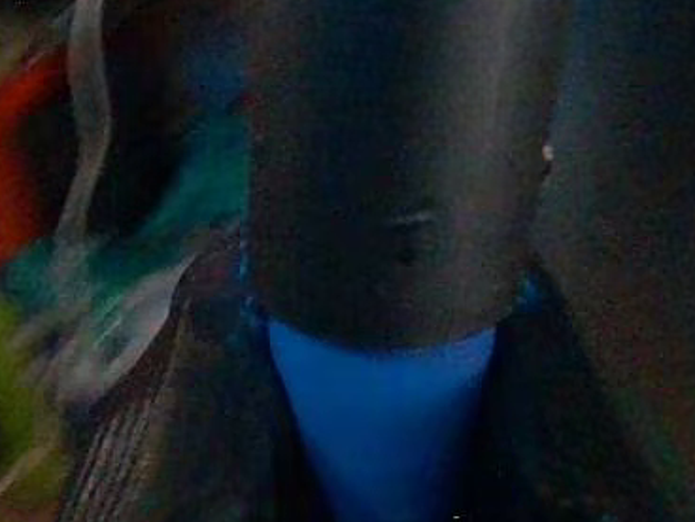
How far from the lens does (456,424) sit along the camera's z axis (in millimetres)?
66

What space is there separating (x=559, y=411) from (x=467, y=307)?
0.011 m

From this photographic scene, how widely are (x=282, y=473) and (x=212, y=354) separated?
11 millimetres

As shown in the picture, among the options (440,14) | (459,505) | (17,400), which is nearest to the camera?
(440,14)

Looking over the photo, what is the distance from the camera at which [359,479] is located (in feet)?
0.218

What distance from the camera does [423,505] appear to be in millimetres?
70

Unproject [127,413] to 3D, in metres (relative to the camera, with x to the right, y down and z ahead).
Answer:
(-0.018, 0.012, 0.061)

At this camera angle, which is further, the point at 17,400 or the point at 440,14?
the point at 17,400

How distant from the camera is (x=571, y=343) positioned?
66 millimetres

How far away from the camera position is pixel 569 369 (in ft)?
0.210

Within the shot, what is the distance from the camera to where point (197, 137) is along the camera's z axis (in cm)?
81.4

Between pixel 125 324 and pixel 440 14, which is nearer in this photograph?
pixel 440 14

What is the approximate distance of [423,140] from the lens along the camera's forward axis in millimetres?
54

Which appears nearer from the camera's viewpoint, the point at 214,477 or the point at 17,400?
the point at 214,477

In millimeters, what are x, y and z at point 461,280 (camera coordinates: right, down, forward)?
(9, 1, 59)

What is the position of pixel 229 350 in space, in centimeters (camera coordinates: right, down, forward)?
(-1.0, 0.8, 6.4)

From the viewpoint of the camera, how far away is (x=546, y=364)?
0.065 metres

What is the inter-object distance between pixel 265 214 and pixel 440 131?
0.63 inches

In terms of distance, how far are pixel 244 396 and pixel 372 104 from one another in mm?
26

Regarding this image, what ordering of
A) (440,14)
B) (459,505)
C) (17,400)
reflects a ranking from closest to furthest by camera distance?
1. (440,14)
2. (459,505)
3. (17,400)

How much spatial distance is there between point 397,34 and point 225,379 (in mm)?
30

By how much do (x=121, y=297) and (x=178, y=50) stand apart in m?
0.413

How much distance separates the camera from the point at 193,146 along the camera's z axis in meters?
0.798
